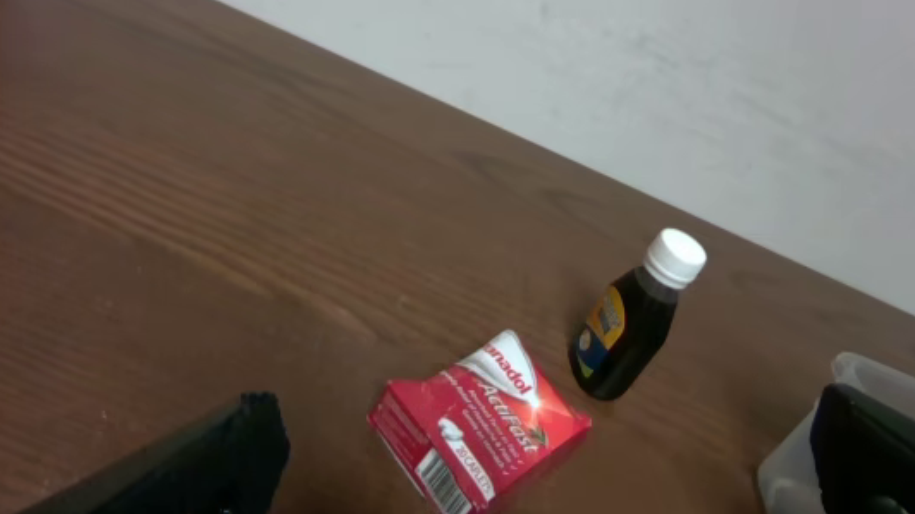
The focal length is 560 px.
left or right to line up w/ the bottle?
Answer: For the bottle, it's right.
I need the approach-axis distance from the fingertips to the bottle.
Answer: Still 0.190 m.
